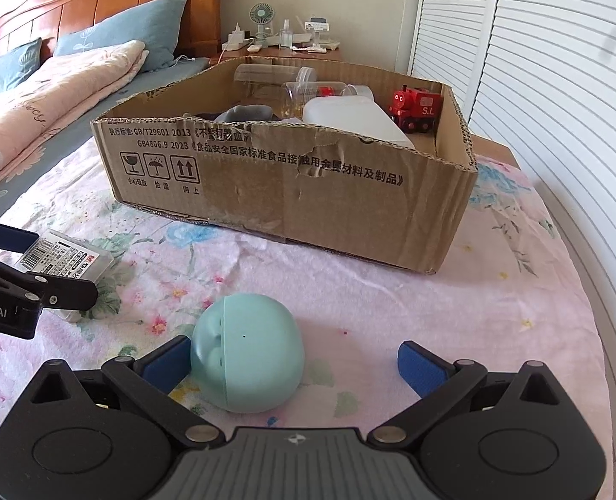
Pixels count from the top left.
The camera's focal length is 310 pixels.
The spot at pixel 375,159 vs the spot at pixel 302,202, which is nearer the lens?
The spot at pixel 375,159.
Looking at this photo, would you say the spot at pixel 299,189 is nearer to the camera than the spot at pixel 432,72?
Yep.
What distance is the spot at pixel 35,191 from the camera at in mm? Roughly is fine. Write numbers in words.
Two hundred fifty-four millimetres.
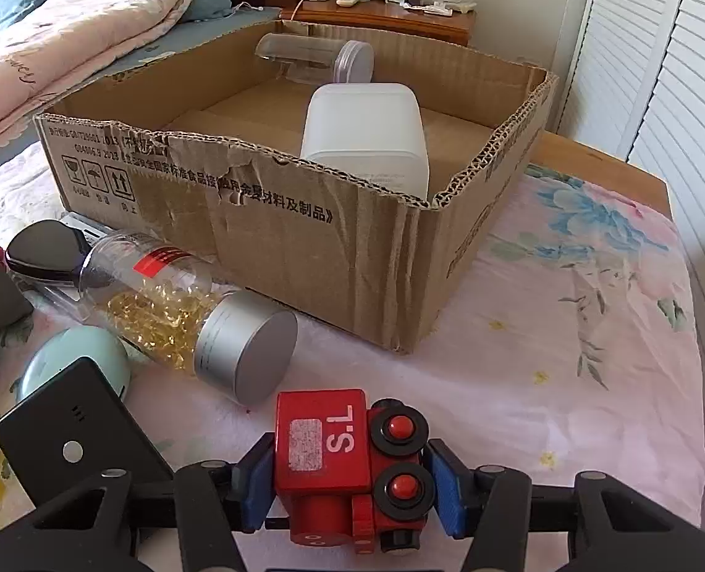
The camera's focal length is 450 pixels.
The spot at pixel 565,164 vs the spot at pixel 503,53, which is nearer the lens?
The spot at pixel 565,164.
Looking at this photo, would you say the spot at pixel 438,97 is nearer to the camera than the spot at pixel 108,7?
Yep.
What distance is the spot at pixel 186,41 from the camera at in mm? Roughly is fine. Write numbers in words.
Nine hundred millimetres.
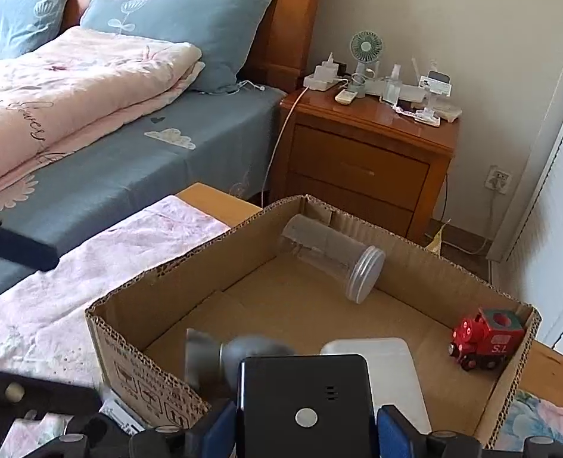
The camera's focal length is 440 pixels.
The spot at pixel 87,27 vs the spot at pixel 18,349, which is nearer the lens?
The spot at pixel 18,349.
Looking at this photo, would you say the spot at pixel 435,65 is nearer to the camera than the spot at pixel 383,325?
Nope.
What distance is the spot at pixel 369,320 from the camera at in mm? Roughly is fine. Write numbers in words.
Three hundred eighty-five millimetres.
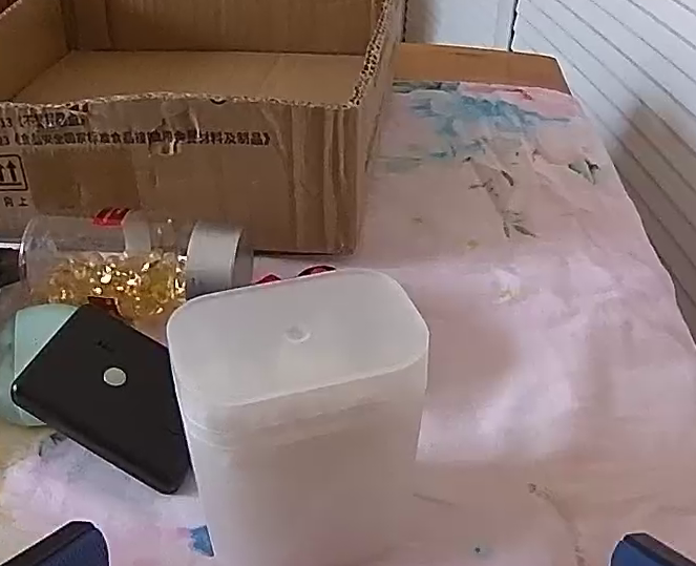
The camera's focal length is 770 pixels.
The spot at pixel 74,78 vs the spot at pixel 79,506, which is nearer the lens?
The spot at pixel 79,506.
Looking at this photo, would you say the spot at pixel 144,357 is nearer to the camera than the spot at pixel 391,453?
Nope.
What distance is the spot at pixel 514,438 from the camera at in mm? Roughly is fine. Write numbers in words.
Two hundred seventy-four millimetres.
